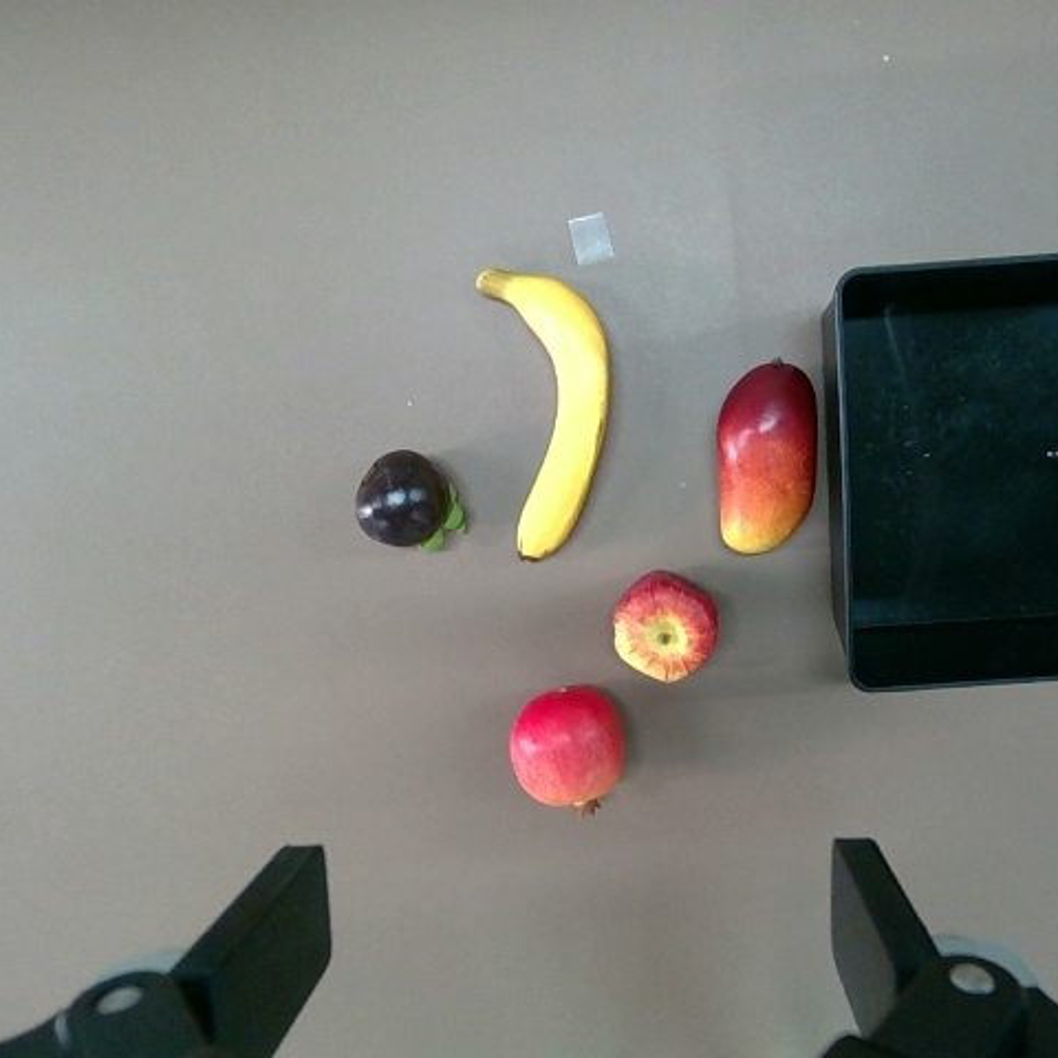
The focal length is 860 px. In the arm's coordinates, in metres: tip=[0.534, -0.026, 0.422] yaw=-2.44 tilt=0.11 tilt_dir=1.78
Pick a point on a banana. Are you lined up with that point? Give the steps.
Banana: at (547, 303)
Where the gripper would land: (656, 515)
Offset right in the image ≈ -0.066 m
Offset up in the image ≈ 0.141 m
Image right, in the arm's axes = (cos(yaw), sin(yaw)) = (cos(-2.44), sin(-2.44)) = (-0.764, -0.645)
Image up, in the arm's axes = (-sin(yaw), cos(yaw)) = (0.645, -0.764)
Move = offset right * image right + offset up * image up = -0.066 * (-0.764, -0.645) + 0.141 * (0.645, -0.764) = (0.141, -0.065) m
Target = tip + move = (0.534, -0.026) + (0.141, -0.065) = (0.675, -0.091) m
Distance to move = sqrt(0.141^2 + (-0.065)^2) = 0.155 m
Lined up (within 0.02 m)? 0.155 >= 0.02, so no
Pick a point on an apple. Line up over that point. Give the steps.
Apple: at (664, 616)
Where the gripper would land: (656, 515)
Offset right in the image ≈ 0.007 m
Offset up in the image ≈ -0.055 m
Image right, in the arm's axes = (cos(yaw), sin(yaw)) = (cos(-2.44), sin(-2.44)) = (-0.764, -0.645)
Image up, in the arm's axes = (-sin(yaw), cos(yaw)) = (0.645, -0.764)
Move = offset right * image right + offset up * image up = 0.007 * (-0.764, -0.645) + (-0.055) * (0.645, -0.764) = (-0.041, 0.038) m
Target = tip + move = (0.534, -0.026) + (-0.041, 0.038) = (0.493, 0.012) m
Distance to move = sqrt((-0.041)^2 + 0.038^2) = 0.056 m
Already lined up (within 0.02 m)? 0.056 >= 0.02, so no
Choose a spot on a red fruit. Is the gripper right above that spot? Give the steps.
Red fruit: at (567, 737)
Where the gripper would land: (656, 515)
Offset right in the image ≈ -0.057 m
Offset up in the image ≈ -0.136 m
Image right, in the arm's axes = (cos(yaw), sin(yaw)) = (cos(-2.44), sin(-2.44)) = (-0.764, -0.645)
Image up, in the arm's axes = (-sin(yaw), cos(yaw)) = (0.645, -0.764)
Move = offset right * image right + offset up * image up = -0.057 * (-0.764, -0.645) + (-0.136) * (0.645, -0.764) = (-0.044, 0.141) m
Target = tip + move = (0.534, -0.026) + (-0.044, 0.141) = (0.490, 0.115) m
Distance to move = sqrt((-0.044)^2 + 0.141^2) = 0.148 m
Lined up (within 0.02 m)? 0.148 >= 0.02, so no
